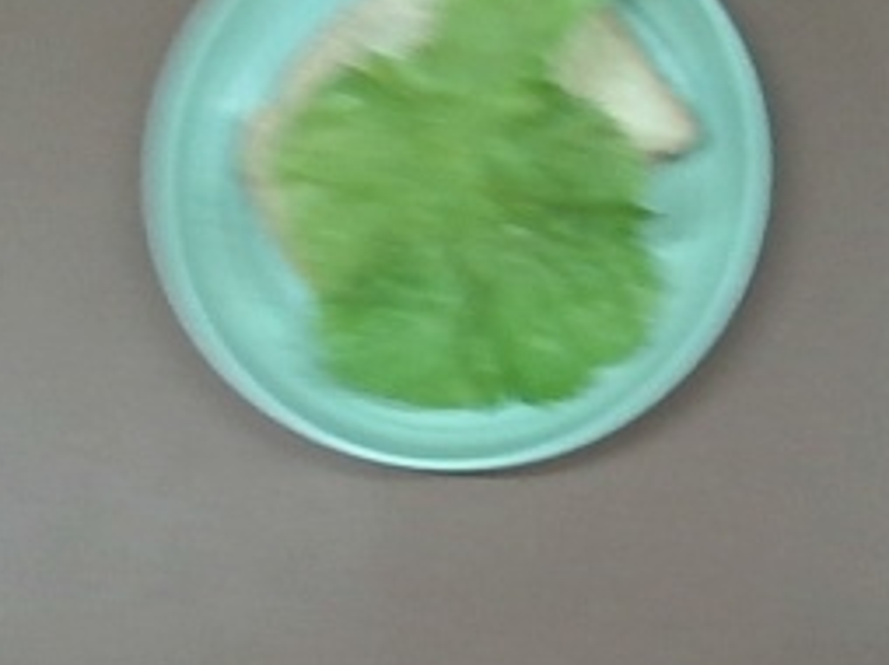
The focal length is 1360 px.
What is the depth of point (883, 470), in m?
0.44
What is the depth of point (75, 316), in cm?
47.0
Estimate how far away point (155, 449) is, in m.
0.46
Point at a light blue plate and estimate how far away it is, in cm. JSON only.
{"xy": [243, 306], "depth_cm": 45.2}
